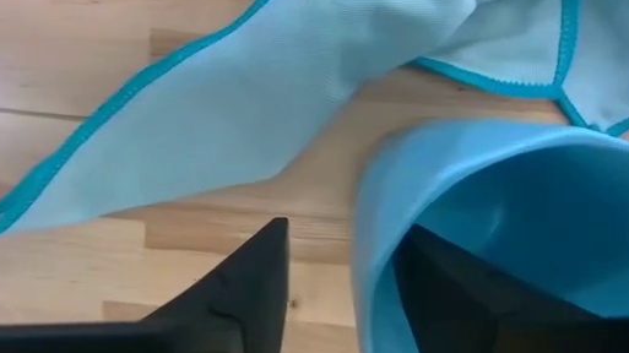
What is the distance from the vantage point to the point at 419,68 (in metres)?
0.17

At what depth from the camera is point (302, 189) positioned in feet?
0.59

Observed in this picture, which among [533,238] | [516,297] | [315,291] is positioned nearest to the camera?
[516,297]

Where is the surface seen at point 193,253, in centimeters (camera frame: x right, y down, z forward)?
(-5.8, 3.6, 19.1)

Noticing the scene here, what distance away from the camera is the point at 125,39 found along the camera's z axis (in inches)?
6.60

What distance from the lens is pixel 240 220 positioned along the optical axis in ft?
0.61

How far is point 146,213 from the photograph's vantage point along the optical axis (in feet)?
0.61

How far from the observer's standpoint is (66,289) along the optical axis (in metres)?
0.20

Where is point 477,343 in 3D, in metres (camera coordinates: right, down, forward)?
(0.027, 0.028, 0.067)

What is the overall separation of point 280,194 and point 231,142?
3.5 cm

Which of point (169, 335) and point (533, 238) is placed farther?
point (533, 238)

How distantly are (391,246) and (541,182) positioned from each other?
0.323ft

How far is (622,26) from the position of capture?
6.04 inches

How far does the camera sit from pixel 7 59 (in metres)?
0.17

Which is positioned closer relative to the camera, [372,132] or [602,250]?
[602,250]

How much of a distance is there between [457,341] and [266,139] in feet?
0.35

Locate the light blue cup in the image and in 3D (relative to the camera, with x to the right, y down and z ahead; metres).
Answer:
(510, 217), at (0.084, 0.017, 0.171)

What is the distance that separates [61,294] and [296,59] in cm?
16.8
